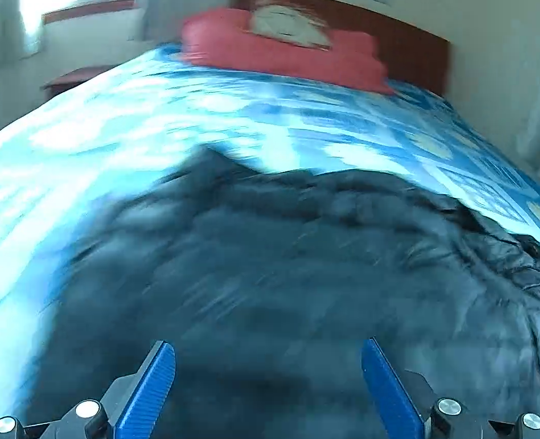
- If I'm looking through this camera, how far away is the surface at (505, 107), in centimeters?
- Approximately 92.4 cm.
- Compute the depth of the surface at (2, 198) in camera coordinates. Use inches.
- 10.9 in.
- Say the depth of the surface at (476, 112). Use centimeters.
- 113.9 cm, roughly.
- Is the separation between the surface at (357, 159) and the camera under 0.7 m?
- yes
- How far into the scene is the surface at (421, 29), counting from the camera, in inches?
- That's 51.1 in.
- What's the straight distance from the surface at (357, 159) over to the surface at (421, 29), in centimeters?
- 138.4 cm or so.
